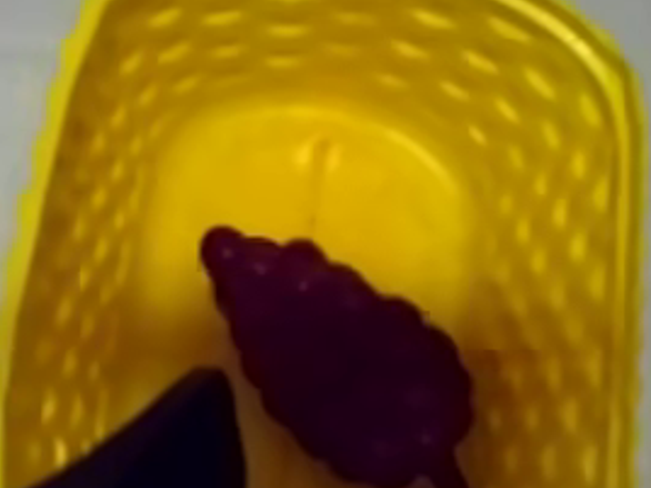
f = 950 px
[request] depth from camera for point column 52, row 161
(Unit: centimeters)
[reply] About 24.4 cm from the camera.
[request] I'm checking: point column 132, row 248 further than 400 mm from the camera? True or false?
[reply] False
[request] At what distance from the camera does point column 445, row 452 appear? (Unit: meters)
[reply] I'd estimate 0.313 m.
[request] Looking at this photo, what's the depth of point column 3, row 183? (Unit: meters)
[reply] Around 0.358 m.
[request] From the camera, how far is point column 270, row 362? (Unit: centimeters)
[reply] Estimated at 32.1 cm.
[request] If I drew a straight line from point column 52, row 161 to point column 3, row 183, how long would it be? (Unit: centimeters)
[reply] Best guess: 12.7 cm.
